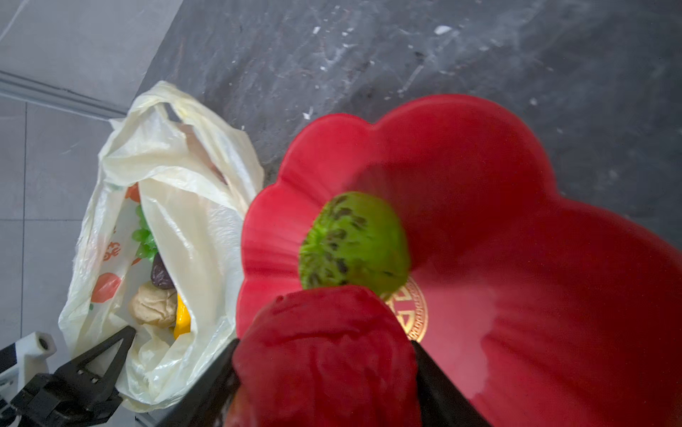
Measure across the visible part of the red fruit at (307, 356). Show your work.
Physical size ≈ 5.5 cm
Endpoints: (233, 356), (415, 356)
Size in the image = 415 - 233 = 182 px
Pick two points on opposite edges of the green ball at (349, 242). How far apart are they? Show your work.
Physical size ≈ 6.3 cm
Endpoints: (306, 237), (409, 251)
Size in the image = √((409 - 306)² + (251 - 237)²) = 104 px
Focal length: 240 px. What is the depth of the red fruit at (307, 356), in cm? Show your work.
Distance = focal length × physical size / size in the image = 240 × 5.5 / 182 = 7.3 cm
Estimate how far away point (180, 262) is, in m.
0.24
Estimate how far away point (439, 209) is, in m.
0.15
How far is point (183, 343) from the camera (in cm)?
27.8
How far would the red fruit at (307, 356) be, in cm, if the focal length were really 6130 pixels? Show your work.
Distance = focal length × physical size / size in the image = 6130 × 5.5 / 182 = 185.2 cm
